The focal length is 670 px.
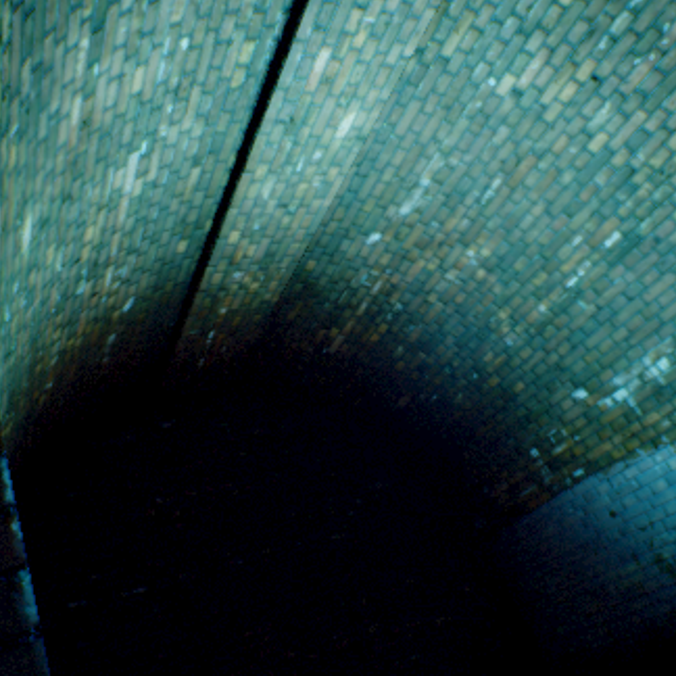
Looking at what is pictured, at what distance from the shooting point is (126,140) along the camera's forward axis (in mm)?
3508

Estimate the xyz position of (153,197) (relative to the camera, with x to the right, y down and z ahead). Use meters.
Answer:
(-1.12, -0.84, 4.16)

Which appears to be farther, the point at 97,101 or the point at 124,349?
the point at 124,349

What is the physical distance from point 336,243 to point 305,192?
83 cm

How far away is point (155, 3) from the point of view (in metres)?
2.99

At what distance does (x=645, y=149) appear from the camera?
4466 mm

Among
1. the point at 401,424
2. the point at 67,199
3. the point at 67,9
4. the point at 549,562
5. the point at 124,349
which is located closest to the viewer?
the point at 67,9

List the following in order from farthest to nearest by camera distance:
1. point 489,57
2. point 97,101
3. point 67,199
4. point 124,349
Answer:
point 124,349 > point 489,57 > point 67,199 > point 97,101

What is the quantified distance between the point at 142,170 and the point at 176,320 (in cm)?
204

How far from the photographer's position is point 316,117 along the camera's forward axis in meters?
4.24

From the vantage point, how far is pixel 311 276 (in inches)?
231

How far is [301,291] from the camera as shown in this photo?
19.7ft

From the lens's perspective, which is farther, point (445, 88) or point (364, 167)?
point (364, 167)

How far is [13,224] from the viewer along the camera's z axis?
2684mm

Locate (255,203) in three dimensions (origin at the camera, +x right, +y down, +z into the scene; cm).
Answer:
(-56, -90, 468)

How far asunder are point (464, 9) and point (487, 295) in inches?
90.3

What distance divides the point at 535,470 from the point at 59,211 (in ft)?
14.9

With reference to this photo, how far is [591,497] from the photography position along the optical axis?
5545 millimetres

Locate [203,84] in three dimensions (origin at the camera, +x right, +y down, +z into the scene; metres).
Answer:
(-0.71, -1.33, 3.71)

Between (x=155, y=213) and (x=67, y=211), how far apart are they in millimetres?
983

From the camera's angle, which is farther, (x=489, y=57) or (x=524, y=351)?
(x=524, y=351)

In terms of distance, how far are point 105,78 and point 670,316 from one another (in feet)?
12.9

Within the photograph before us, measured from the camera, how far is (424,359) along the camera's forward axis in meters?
6.43
